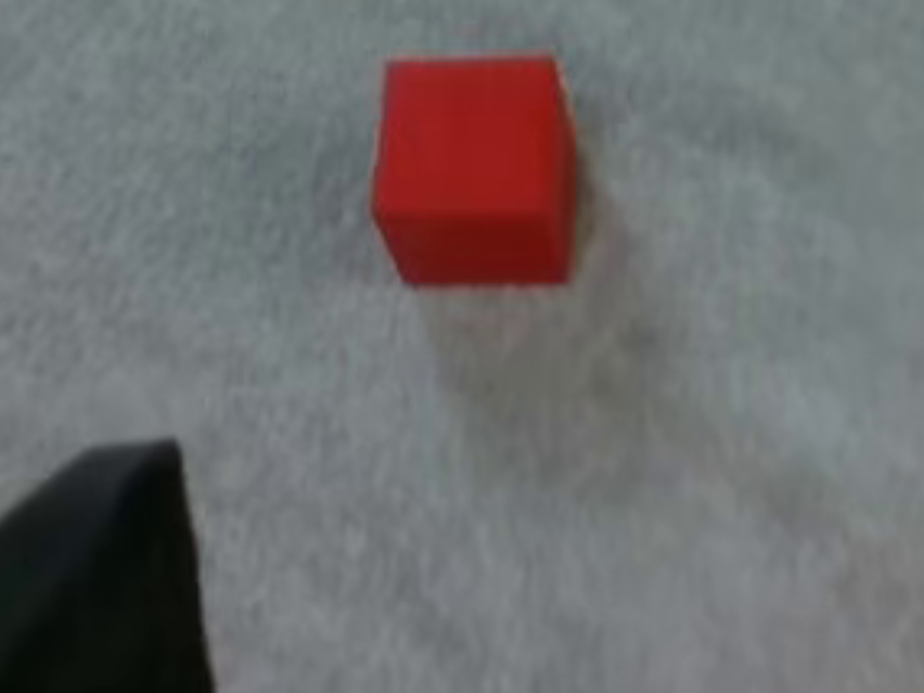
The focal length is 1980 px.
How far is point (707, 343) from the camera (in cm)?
45.0
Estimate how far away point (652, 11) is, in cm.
49.6
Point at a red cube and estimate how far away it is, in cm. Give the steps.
Pixel: (473, 148)
Edge pixels: (473, 60), (473, 284)
Apparent size = 284 - 60 = 224 px
Physical size: about 5.2 cm
Depth = focal length * physical size / apparent size = 1980 * 5.2 / 224 = 46.0 cm
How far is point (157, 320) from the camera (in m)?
0.47
